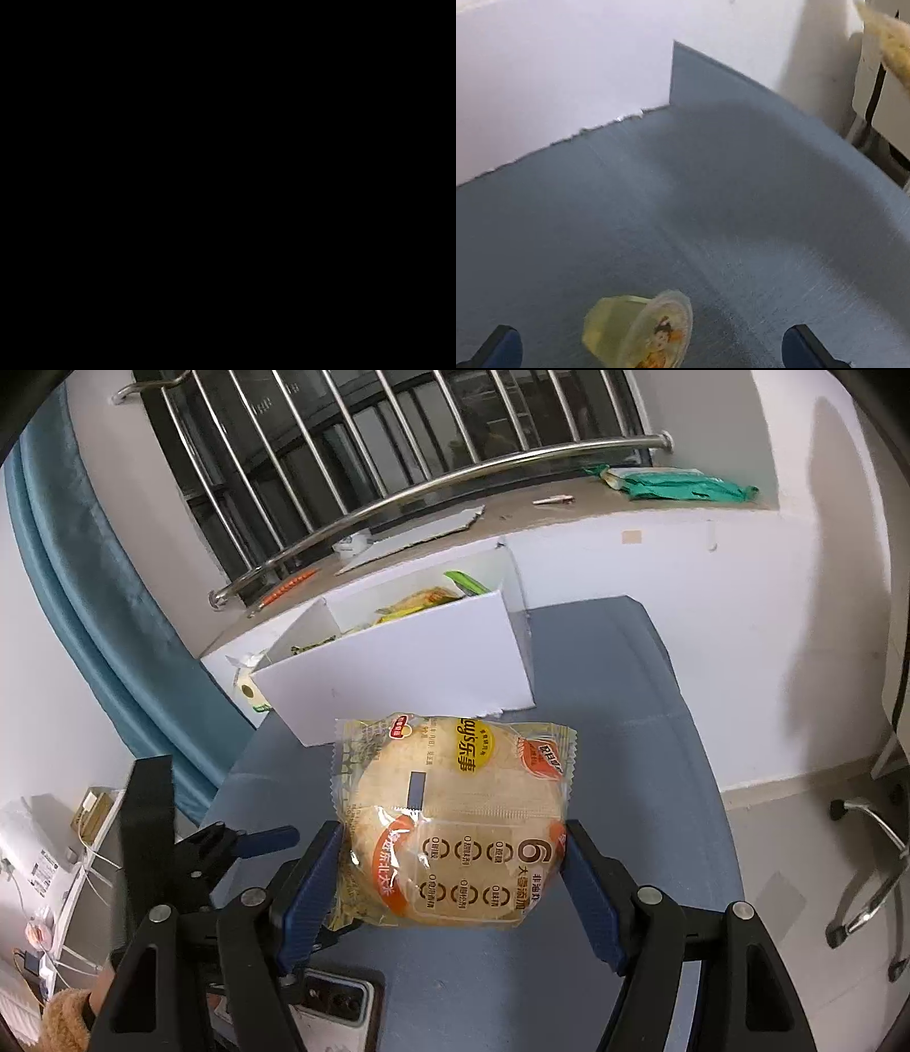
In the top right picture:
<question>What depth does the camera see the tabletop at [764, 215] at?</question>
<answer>~0.196 meters.</answer>
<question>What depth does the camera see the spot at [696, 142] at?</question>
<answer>~0.243 meters.</answer>
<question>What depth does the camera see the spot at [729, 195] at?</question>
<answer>~0.205 meters.</answer>
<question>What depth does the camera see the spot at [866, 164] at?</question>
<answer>~0.266 meters.</answer>
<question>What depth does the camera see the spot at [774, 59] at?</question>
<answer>~0.695 meters.</answer>
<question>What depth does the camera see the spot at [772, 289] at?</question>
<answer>~0.157 meters.</answer>
